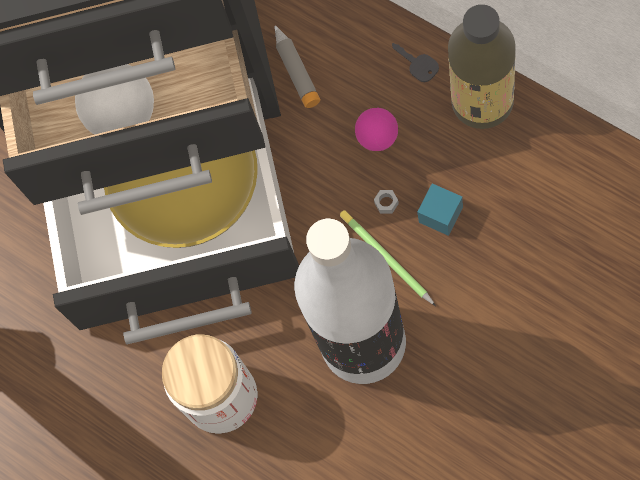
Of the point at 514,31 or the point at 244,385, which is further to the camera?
the point at 514,31

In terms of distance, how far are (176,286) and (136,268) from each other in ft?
0.27

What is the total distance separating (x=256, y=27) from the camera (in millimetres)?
1335

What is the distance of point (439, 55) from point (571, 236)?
216 millimetres

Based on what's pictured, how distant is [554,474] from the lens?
1265 millimetres

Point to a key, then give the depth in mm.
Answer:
(419, 64), 1392 mm

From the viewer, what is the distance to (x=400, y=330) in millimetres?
1247

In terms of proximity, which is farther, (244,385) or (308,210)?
(308,210)

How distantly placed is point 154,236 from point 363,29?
0.935 feet

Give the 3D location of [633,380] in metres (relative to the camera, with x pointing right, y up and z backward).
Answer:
(0.271, -0.122, -1.282)

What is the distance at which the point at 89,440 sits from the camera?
4.330ft

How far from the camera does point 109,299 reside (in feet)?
4.19

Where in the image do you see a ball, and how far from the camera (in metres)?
[115,104], 1.230 metres

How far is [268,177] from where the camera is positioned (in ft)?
4.24

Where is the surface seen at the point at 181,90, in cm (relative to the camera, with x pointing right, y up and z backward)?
(-12.1, 13.1, -129.6)

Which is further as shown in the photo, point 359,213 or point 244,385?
point 359,213

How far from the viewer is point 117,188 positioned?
135.3 centimetres

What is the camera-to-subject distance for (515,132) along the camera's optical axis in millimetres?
1364

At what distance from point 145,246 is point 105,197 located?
140mm
